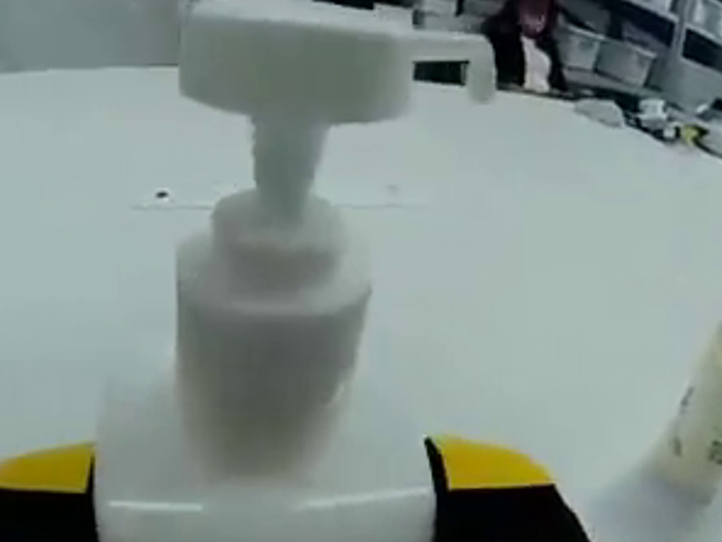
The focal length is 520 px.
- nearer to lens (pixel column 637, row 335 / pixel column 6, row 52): pixel column 637, row 335
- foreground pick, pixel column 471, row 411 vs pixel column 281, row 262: pixel column 281, row 262
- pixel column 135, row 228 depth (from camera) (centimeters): 38.0
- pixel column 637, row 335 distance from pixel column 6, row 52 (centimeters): 273.8
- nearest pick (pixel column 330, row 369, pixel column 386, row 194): pixel column 330, row 369
